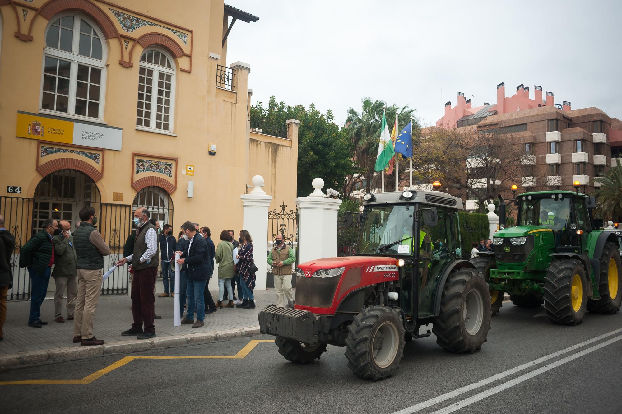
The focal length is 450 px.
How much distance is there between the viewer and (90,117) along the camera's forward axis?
12.4m

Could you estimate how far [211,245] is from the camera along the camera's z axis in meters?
10.2

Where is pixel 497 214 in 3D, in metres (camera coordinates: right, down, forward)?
(8.63, 0.35, 21.02)

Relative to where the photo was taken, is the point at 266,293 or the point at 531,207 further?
the point at 266,293

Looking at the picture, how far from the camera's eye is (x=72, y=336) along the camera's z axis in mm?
7520

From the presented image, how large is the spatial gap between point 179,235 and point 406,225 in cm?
687

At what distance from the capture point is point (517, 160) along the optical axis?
33844 millimetres

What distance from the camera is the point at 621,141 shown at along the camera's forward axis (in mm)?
51875

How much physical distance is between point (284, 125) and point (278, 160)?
2533mm

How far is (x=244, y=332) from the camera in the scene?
827 cm

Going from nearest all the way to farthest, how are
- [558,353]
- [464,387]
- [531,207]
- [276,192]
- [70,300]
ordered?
[464,387] → [558,353] → [70,300] → [531,207] → [276,192]

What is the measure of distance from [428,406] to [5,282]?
6.41 m

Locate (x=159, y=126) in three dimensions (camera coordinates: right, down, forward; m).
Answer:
(-4.65, -2.48, 13.91)

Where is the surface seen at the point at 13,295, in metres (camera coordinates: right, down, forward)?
(-7.07, 2.12, 10.80)

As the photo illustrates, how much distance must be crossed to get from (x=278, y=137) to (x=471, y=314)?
16.7m

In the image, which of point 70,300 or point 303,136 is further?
point 303,136

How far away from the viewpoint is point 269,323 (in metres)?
5.61

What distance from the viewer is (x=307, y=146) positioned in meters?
29.9

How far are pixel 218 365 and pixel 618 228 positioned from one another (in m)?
19.0

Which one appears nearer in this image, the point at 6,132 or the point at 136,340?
the point at 136,340

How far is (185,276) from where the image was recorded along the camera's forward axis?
9.38 m

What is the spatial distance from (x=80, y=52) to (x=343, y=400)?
11986 millimetres

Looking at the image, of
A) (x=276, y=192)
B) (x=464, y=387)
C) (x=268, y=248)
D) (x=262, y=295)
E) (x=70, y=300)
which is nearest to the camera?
(x=464, y=387)
